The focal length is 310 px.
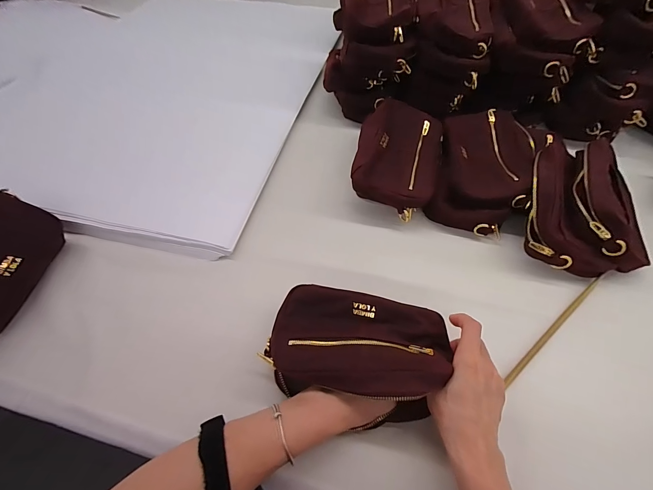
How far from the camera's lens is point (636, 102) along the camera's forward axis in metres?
0.53

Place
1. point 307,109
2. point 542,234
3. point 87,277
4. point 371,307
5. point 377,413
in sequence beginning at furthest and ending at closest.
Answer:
point 307,109, point 87,277, point 542,234, point 371,307, point 377,413

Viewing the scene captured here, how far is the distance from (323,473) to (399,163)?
0.42 metres

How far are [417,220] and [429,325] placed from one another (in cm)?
20.2

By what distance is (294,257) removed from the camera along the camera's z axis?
0.50m

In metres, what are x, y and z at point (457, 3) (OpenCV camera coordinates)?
(0.232, -0.430, 0.548)

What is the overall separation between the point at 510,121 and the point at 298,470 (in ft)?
1.97

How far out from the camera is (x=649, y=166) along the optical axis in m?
0.55

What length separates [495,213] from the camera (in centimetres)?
46.2

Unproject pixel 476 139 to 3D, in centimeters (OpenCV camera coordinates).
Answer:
(25.4, -17.8, 52.3)

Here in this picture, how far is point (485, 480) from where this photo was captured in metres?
0.26

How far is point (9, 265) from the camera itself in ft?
1.27

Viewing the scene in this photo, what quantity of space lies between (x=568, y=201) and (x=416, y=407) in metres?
0.35

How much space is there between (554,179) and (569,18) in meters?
0.34

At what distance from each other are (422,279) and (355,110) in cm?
39.9

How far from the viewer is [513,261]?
0.46 metres

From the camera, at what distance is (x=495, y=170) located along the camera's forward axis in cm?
48.5

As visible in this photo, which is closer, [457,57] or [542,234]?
[542,234]

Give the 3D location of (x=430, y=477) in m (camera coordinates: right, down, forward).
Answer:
(0.105, 0.233, 0.309)

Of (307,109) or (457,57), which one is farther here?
(307,109)

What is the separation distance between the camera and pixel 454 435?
28.3 centimetres

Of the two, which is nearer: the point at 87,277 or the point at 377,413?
the point at 377,413

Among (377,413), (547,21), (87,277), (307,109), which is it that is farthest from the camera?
(307,109)
